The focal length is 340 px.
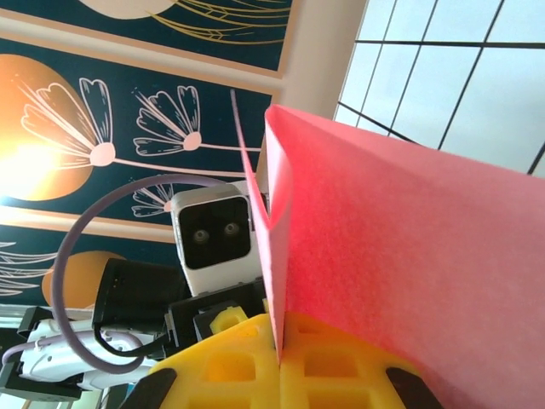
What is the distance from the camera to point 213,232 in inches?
7.84

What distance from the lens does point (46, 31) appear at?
544mm

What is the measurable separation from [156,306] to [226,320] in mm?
104

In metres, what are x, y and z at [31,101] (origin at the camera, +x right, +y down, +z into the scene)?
(-0.424, -0.187, 0.587)

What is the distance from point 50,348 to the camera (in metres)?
0.363

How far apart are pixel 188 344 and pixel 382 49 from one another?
44.6 centimetres

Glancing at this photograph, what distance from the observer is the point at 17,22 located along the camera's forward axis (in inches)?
21.15

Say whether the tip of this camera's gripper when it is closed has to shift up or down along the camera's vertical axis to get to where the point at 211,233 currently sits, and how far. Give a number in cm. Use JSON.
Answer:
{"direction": "up", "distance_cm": 1.9}

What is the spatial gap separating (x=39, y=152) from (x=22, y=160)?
0.124 feet

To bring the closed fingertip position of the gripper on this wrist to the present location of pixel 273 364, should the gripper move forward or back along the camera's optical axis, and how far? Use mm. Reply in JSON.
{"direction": "back", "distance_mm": 29}

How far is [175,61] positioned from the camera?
58.2 centimetres

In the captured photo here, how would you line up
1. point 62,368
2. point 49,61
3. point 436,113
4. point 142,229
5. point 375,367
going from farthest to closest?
point 142,229 > point 49,61 > point 62,368 > point 436,113 > point 375,367

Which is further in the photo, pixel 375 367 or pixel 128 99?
pixel 128 99

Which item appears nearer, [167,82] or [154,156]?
[167,82]

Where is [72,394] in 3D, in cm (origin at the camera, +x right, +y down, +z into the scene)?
(-24.5, 23.0, 40.9)

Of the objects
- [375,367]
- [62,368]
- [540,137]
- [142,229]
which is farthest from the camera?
[142,229]

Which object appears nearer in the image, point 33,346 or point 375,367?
point 375,367

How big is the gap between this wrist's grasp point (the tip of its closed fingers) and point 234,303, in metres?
0.106

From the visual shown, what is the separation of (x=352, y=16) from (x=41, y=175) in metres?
0.642

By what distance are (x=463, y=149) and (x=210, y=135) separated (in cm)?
46.0

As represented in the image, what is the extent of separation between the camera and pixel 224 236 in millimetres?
202

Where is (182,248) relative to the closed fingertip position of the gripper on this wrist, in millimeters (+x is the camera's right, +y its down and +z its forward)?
(-54, -11, 103)

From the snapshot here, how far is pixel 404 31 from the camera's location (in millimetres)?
410

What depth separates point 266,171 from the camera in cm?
68.3

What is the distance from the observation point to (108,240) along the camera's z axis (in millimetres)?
700

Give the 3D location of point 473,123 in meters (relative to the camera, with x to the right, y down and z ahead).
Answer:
(0.172, -0.072, 0.285)

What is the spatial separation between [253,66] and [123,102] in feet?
0.791
